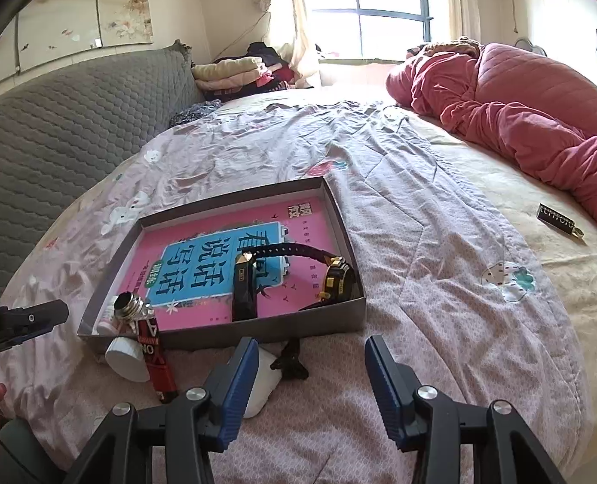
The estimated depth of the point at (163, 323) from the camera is 239 mm.
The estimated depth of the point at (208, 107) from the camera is 1401 mm.
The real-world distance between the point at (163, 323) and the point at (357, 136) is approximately 578 mm.
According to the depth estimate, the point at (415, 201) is 352 mm from the camera.
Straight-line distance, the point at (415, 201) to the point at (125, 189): 655 mm.
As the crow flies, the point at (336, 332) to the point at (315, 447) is 97 mm.
